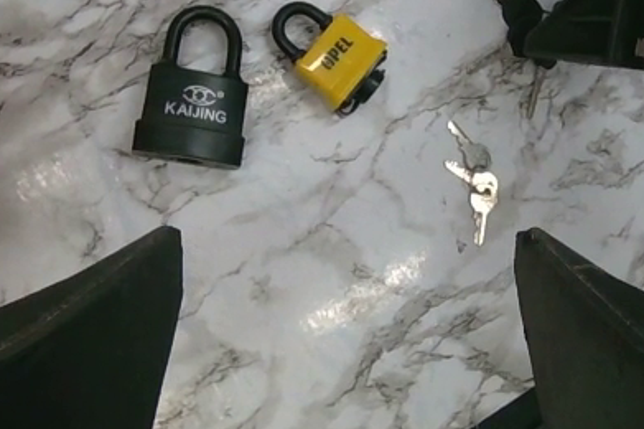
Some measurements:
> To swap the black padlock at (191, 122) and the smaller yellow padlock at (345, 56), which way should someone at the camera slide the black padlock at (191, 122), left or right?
right
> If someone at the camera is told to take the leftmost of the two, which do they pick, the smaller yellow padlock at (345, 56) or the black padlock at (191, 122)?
the black padlock
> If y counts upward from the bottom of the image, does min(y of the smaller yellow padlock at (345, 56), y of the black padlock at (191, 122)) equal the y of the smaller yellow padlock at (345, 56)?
no
